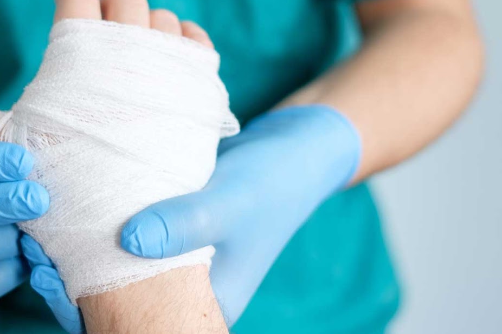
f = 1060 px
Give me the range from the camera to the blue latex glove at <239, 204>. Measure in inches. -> 21 inches
